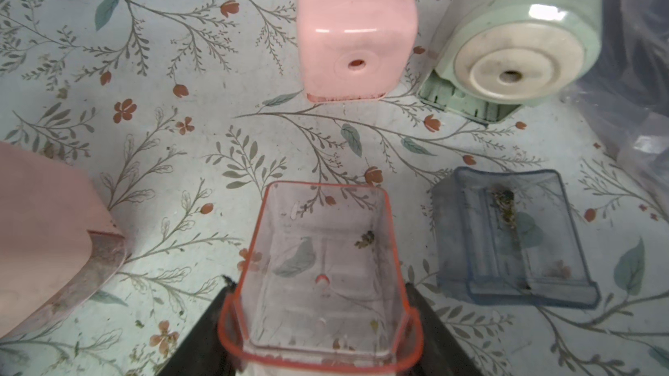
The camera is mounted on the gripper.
You're trying to reach the blue-grey tray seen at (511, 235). Move left or right? Reply in plain English. Answer: Horizontally, the blue-grey tray is offset from the gripper to the right.
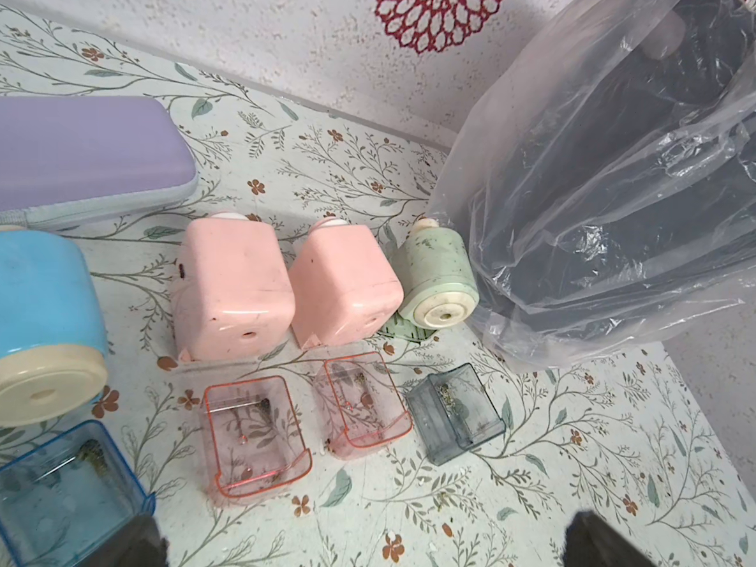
You're trying to reach the purple case seen at (18, 158). Move left or right? Reply in plain English. Answer: Horizontally, the purple case seen at (18, 158) is offset from the gripper to the left.
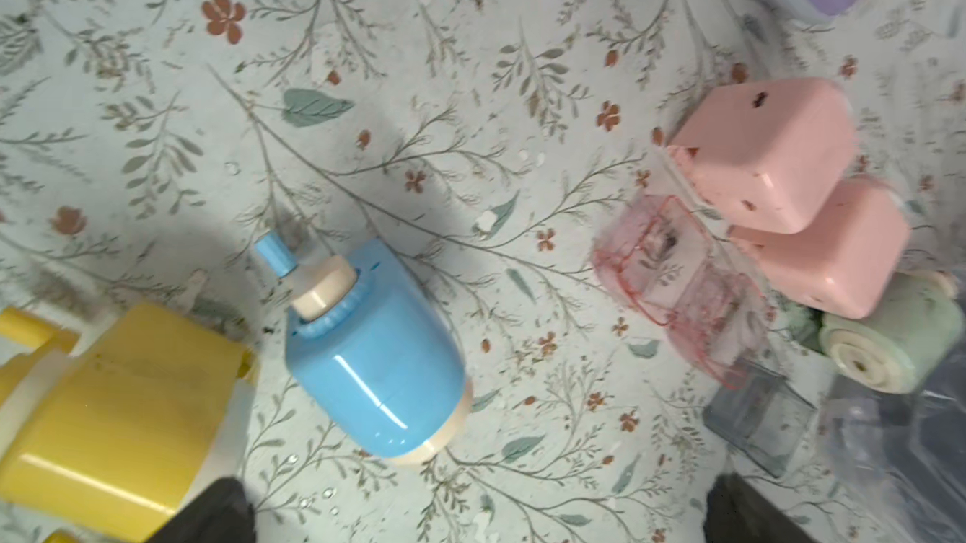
You're trying to reach the blue sharpener seen at (378, 353). Move left or right? Reply in plain English. Answer: Horizontally, the blue sharpener seen at (378, 353) is offset from the gripper to the left.
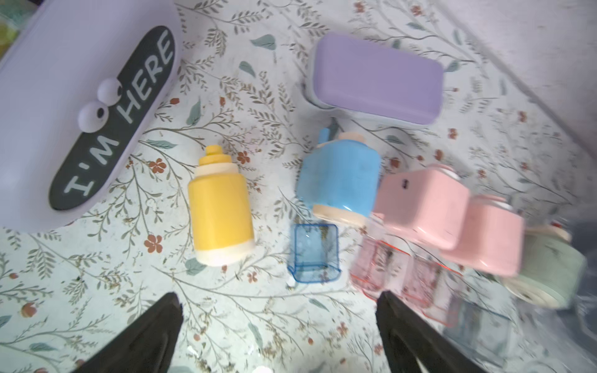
You're trying to reach the yellow sharpener seen at (221, 210). Move left or right? Reply in plain English. Answer: Horizontally, the yellow sharpener seen at (221, 210) is offset from the gripper to the left.
